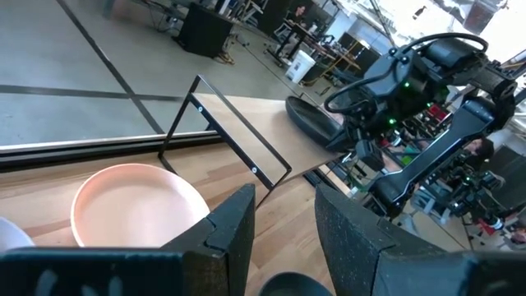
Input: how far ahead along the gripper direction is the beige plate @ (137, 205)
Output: 0.237 m.
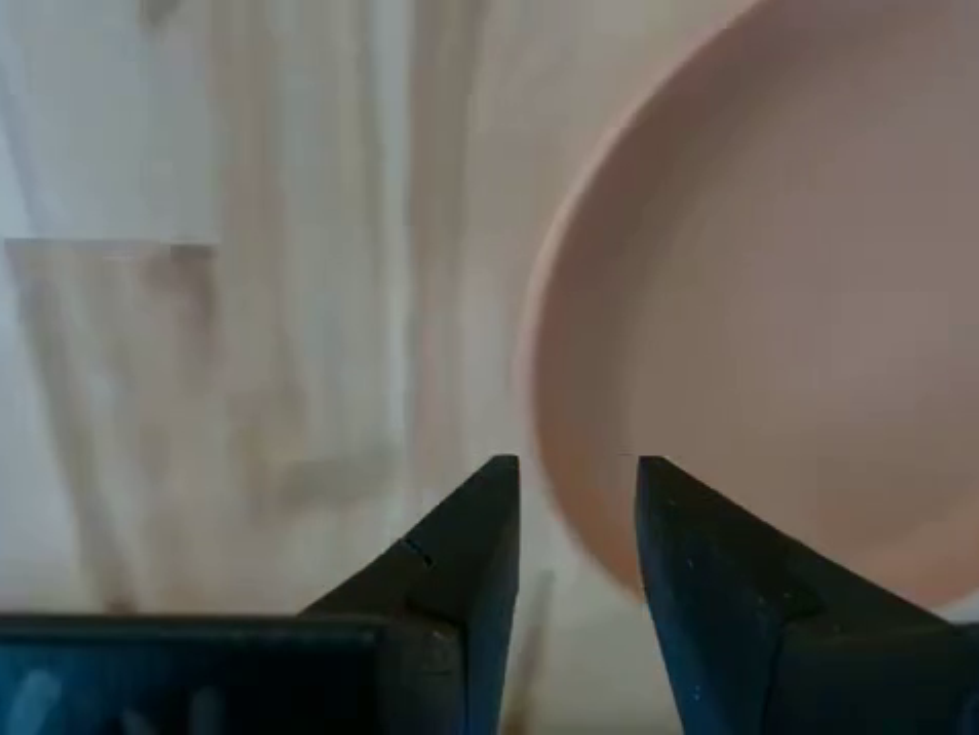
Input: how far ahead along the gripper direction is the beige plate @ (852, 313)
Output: 0.083 m.
